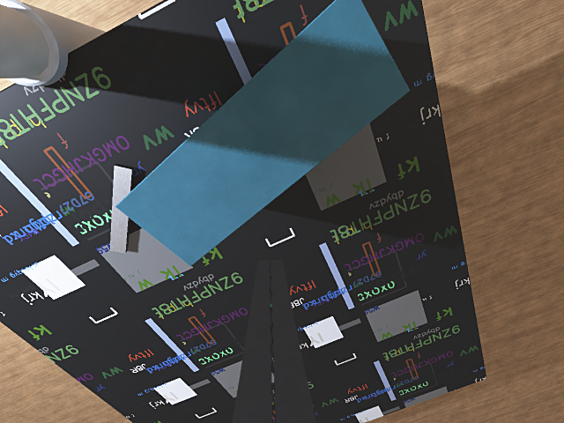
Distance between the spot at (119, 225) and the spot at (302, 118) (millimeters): 361
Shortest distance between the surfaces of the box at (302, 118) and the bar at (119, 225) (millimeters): 57
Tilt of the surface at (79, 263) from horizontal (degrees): 0
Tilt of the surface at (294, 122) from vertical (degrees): 90
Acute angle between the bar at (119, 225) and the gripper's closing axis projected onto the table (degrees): 74
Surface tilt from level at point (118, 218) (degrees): 0
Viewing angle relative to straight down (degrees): 26
